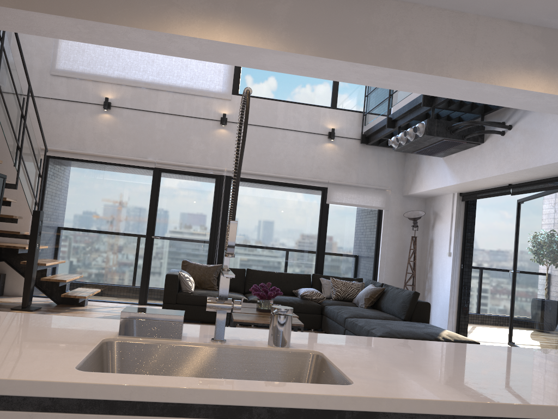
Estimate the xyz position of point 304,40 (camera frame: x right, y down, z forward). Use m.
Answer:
(0.15, -1.08, 2.95)

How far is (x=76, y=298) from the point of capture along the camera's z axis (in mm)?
6449

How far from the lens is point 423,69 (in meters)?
3.07

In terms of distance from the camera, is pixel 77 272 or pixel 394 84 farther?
pixel 77 272

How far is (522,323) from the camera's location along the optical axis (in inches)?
250

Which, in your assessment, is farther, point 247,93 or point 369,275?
point 369,275

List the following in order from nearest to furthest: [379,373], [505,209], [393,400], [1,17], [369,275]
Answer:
[393,400] → [379,373] → [1,17] → [369,275] → [505,209]

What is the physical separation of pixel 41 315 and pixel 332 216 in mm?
6160

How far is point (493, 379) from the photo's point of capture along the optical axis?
1447 millimetres

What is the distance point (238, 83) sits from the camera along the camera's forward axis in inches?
296

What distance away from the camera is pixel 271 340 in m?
1.63

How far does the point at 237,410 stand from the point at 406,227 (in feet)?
23.0

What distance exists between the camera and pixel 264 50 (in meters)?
2.94

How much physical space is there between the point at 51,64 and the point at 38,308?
3.55 meters

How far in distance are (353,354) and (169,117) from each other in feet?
20.6

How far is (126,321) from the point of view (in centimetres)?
156

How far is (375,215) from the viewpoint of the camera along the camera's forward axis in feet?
25.6

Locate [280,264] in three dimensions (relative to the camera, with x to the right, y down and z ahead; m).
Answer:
(0.02, 0.75, 7.52)

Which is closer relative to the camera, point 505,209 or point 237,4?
point 237,4

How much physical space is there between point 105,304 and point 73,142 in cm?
239

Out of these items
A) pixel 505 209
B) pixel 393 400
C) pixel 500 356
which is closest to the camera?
pixel 393 400

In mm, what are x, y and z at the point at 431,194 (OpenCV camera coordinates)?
(2314, -339, 7315)

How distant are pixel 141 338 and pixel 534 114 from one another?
15.1 ft
